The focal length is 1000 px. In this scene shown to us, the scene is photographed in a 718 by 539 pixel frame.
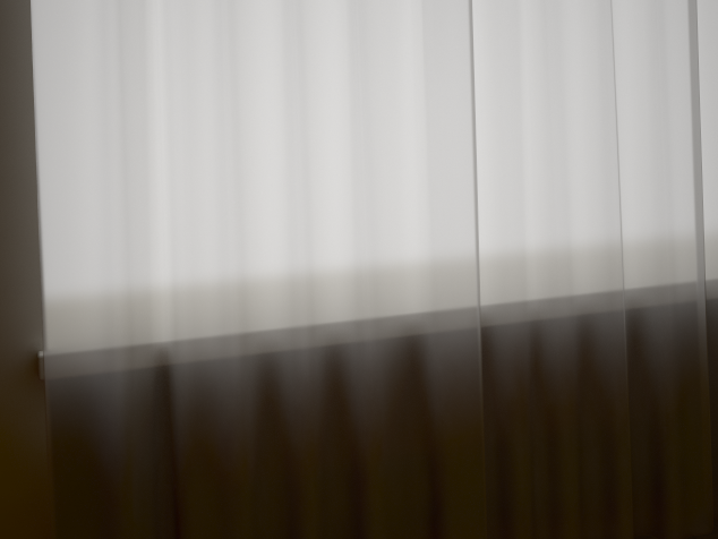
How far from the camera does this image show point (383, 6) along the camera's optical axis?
5.25 feet

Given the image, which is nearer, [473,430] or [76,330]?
[76,330]

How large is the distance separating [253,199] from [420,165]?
295 mm

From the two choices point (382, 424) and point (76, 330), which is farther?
point (382, 424)

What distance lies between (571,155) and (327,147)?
45 cm

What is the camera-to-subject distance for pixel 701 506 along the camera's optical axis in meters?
1.92

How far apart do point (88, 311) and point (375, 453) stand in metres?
0.51

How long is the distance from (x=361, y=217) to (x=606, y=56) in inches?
20.6

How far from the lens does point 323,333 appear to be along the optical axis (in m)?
1.65

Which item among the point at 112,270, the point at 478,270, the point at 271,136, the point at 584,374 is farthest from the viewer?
the point at 584,374

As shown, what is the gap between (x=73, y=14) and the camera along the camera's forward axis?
4.70ft

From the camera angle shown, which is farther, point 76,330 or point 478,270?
point 478,270

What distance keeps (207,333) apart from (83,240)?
24 cm

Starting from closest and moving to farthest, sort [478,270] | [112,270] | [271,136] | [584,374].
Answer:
1. [112,270]
2. [271,136]
3. [478,270]
4. [584,374]

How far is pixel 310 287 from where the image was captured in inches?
62.8

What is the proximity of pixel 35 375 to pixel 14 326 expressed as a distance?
0.08 m

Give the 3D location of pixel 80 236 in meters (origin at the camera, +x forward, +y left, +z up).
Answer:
(1.49, 0.41, 0.05)

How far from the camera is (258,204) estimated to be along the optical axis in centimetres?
159

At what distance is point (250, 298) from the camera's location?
1.59 m

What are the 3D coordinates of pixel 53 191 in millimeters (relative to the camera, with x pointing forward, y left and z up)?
(1464, 452, 113)

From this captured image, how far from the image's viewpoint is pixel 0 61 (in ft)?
4.86

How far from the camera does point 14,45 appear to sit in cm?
149

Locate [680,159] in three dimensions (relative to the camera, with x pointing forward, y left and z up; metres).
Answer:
(1.82, -0.58, 0.20)
